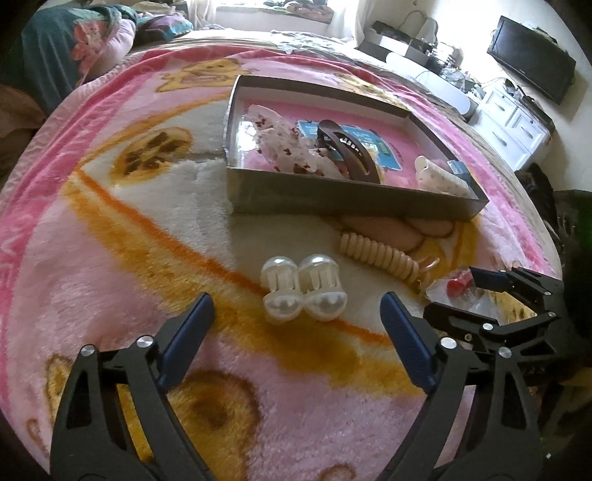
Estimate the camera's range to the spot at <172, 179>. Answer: ~17.0 cm
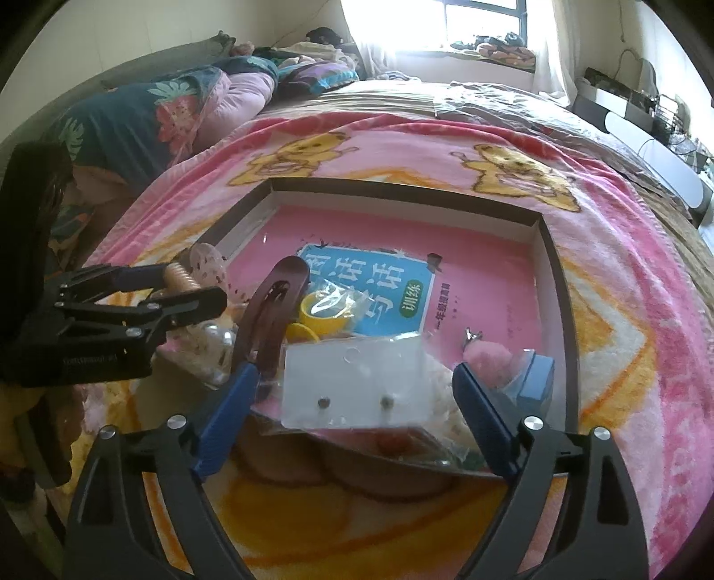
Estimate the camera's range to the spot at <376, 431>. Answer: ~11.2 cm
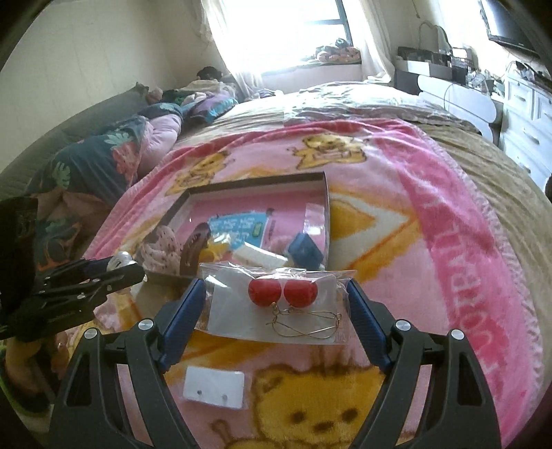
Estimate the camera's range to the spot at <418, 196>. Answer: ~30.2 cm
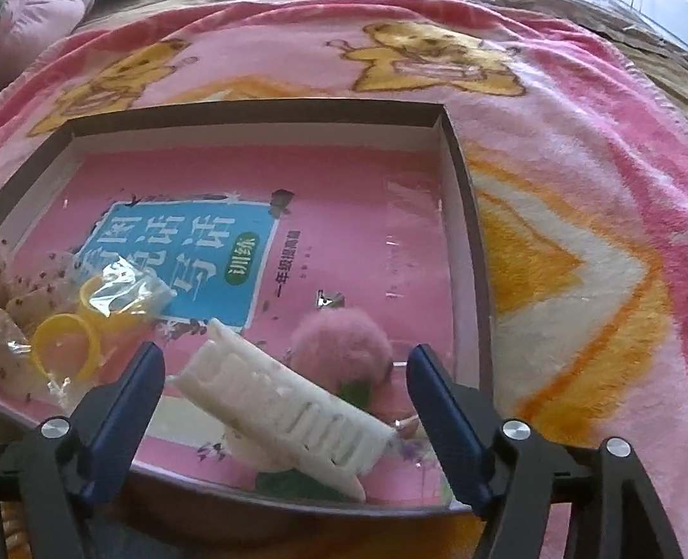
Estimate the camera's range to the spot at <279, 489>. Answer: ~13.3 cm
